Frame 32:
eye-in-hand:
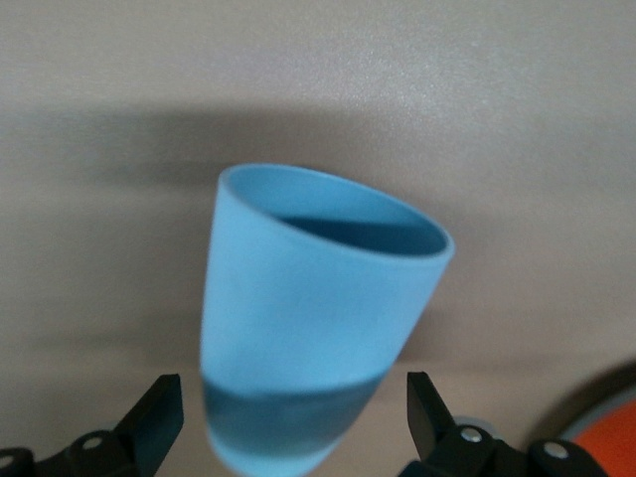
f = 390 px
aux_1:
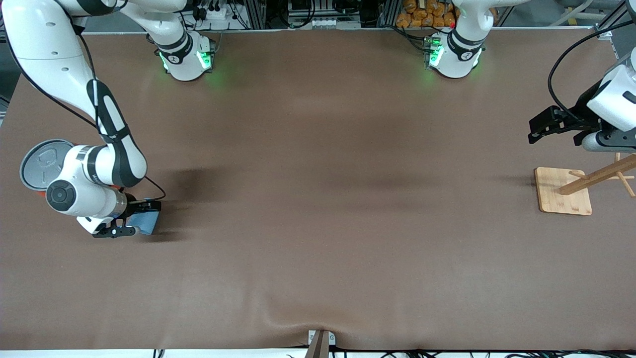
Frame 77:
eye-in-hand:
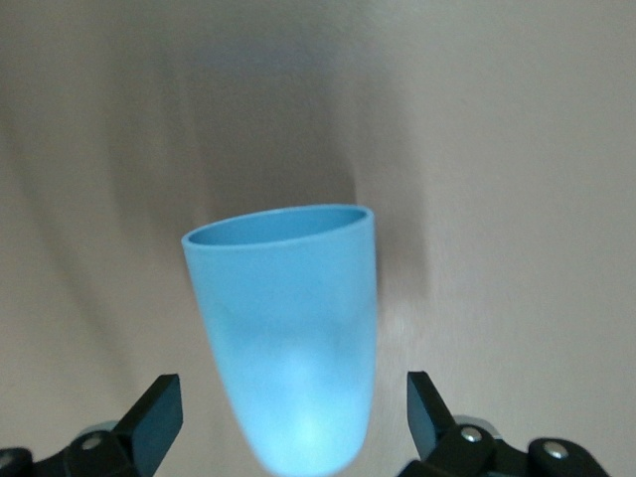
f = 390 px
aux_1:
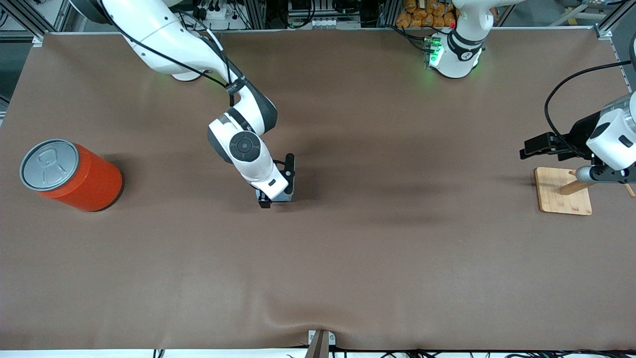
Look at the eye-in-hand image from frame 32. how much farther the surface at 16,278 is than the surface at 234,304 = 6 centimetres
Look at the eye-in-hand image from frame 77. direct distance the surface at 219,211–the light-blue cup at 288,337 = 9 centimetres
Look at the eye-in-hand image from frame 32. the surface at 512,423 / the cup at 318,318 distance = 15 centimetres
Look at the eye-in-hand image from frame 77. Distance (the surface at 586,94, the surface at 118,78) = 22 centimetres
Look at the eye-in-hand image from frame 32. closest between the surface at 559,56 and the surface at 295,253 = the surface at 295,253
